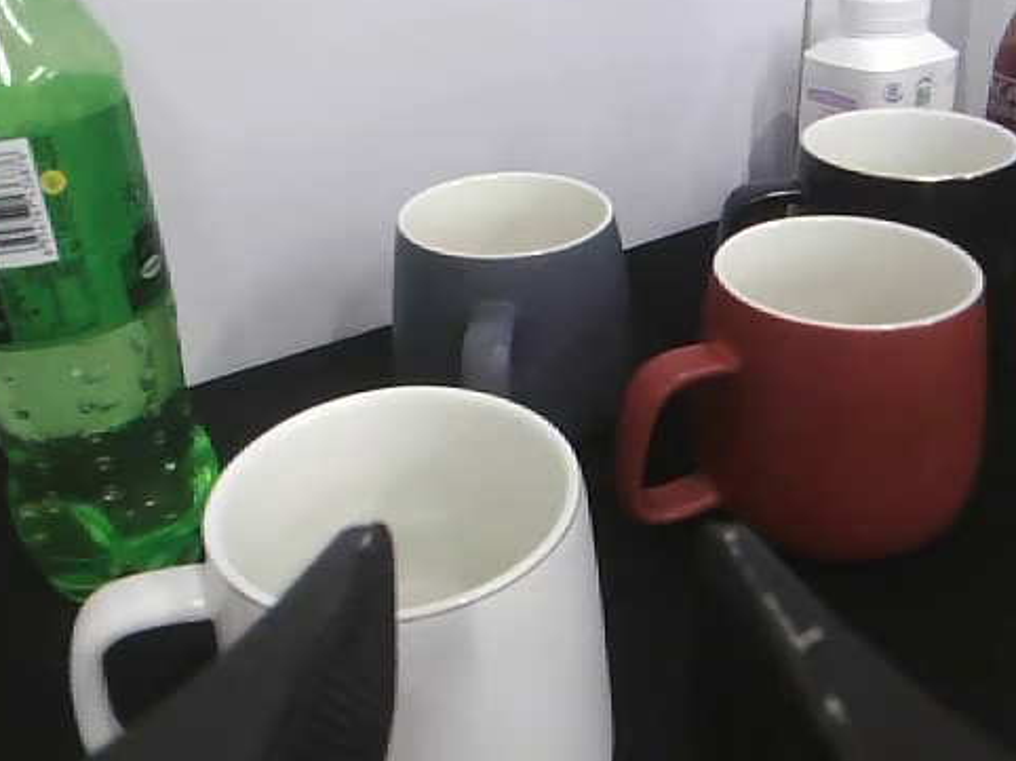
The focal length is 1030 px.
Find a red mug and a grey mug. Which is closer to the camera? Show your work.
Red mug: at (846, 388), depth ≈ 28.7 cm
Grey mug: at (511, 300), depth ≈ 33.8 cm
Comparison: 28.7 < 33.8
Closer to the camera: red mug
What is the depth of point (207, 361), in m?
0.435
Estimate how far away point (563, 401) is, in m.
0.357
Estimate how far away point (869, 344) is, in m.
0.281
